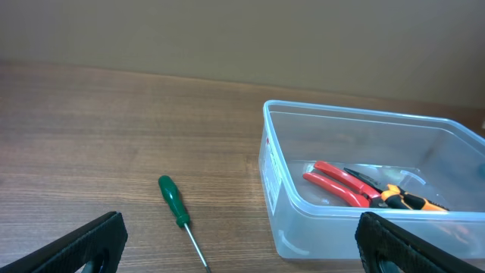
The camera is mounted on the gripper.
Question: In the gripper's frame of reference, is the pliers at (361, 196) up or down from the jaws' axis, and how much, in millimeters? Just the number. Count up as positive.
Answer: -139

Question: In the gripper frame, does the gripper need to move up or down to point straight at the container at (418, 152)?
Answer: down

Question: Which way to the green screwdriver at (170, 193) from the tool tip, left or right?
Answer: left

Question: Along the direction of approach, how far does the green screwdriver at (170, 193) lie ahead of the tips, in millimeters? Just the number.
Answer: 156

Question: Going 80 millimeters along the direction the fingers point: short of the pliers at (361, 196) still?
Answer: Yep

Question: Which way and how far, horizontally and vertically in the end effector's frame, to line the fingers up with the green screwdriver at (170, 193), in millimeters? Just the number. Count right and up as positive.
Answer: (-84, -112)

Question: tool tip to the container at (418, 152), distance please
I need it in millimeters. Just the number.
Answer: 427

